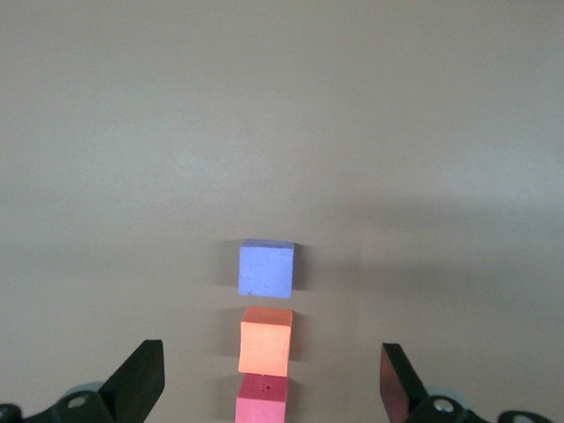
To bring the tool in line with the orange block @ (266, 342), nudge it left.
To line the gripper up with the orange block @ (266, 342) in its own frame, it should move 0.025 m to the left and 0.102 m down.
